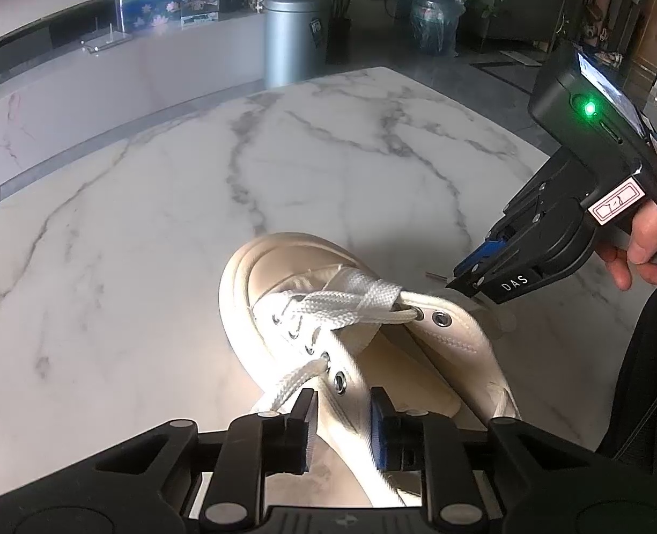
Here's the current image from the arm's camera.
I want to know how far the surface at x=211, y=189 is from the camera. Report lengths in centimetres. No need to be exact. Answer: 37 centimetres.
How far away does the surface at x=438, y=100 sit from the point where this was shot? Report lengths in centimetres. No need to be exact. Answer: 56 centimetres.
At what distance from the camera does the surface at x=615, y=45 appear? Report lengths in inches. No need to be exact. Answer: 128 inches.
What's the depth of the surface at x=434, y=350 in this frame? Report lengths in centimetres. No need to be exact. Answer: 19 centimetres.
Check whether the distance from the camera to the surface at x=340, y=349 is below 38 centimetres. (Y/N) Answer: Y.
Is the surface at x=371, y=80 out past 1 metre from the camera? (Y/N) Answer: N.
